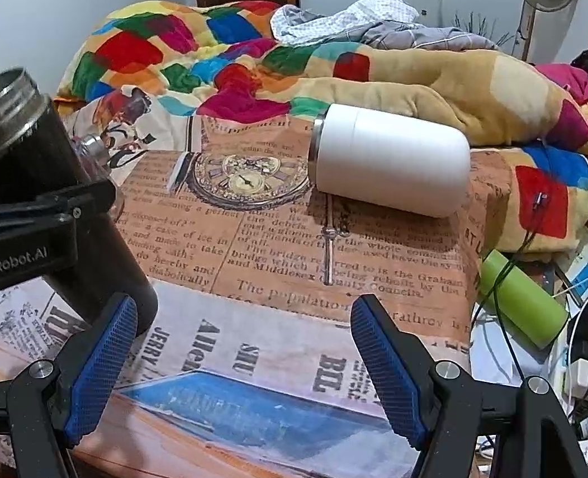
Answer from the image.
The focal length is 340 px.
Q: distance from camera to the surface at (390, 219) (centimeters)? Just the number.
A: 32.1
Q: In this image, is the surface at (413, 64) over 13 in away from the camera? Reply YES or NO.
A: YES.
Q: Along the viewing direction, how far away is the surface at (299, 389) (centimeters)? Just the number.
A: 22.9
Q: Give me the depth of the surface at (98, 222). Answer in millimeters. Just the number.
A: 181
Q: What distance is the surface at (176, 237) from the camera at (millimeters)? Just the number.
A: 313
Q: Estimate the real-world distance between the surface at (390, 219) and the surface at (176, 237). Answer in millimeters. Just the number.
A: 203
